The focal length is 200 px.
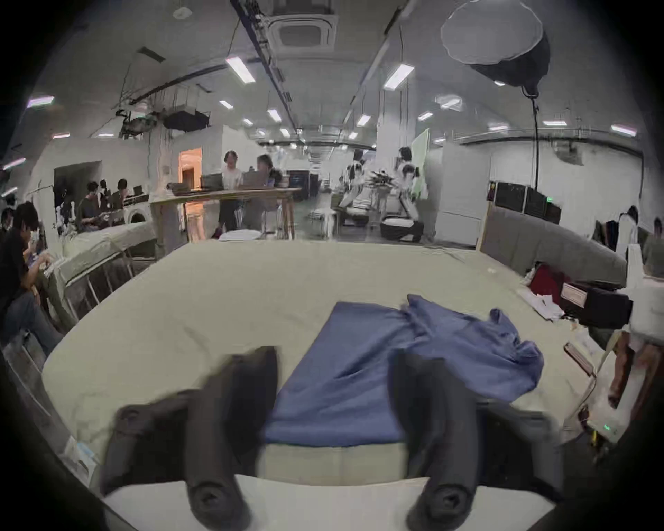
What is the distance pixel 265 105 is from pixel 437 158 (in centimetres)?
620.8

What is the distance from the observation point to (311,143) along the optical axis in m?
6.859

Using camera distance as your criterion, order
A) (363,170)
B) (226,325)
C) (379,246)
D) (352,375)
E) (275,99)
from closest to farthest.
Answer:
(352,375)
(226,325)
(379,246)
(363,170)
(275,99)

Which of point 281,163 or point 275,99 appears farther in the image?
point 281,163

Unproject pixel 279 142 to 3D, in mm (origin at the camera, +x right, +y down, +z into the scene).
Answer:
(-2105, -4909, 6654)

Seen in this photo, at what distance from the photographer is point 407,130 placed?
4801 millimetres

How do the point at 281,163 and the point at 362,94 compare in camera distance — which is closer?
the point at 362,94

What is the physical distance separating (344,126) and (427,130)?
492.9 centimetres

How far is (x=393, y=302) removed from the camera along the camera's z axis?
1.866ft

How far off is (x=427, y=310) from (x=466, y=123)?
8.959 meters

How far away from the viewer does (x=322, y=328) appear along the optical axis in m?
0.448

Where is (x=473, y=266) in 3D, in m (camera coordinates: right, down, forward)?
(0.761, 0.003, 0.886)

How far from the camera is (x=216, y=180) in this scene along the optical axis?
1822 mm

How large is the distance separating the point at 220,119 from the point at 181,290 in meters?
7.882

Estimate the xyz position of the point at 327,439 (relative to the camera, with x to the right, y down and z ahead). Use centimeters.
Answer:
(-0.7, 25.1, 21.2)

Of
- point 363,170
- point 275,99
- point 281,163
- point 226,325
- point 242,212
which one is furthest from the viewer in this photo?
point 281,163

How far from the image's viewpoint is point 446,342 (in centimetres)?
39.4

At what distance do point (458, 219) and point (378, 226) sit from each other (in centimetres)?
160.4

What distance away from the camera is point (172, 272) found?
0.642m

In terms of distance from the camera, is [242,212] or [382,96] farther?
[382,96]

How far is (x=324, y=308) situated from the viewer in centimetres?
52.8

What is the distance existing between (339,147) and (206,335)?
26.877 feet

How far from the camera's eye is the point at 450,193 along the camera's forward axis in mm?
2782
